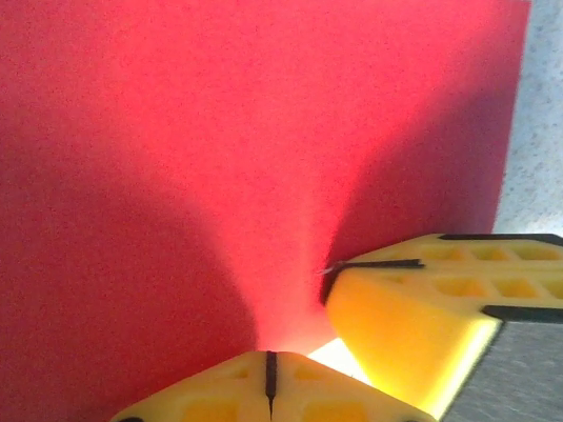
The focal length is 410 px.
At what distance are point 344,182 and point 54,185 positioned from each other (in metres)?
0.067

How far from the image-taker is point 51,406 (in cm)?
6.6

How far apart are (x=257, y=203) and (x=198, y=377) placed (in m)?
0.036

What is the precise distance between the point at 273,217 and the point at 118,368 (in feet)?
0.141

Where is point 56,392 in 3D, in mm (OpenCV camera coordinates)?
(-38, 30, 66)

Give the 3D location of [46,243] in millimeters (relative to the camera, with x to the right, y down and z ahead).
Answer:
(-35, 5, 60)

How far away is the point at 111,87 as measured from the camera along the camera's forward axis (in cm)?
6.1

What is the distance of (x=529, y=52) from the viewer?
6.34 inches

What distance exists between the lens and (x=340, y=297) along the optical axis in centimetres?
10.6

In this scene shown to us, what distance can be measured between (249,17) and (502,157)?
127 millimetres

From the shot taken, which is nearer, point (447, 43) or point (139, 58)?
point (139, 58)

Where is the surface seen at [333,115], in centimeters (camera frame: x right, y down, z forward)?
(1.2, -2.2, 9.6)

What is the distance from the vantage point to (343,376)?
7.6 centimetres

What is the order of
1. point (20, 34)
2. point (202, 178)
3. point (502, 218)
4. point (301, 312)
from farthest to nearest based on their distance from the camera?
point (502, 218), point (301, 312), point (202, 178), point (20, 34)

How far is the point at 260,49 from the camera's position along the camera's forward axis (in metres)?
0.078

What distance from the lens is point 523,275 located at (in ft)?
0.324

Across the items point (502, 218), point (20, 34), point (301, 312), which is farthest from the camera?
point (502, 218)

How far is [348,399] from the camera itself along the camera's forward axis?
6.9cm

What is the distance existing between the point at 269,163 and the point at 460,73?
7.7 cm

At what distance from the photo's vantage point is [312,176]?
96 mm

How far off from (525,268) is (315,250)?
0.172ft

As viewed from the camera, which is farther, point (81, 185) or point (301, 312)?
point (301, 312)
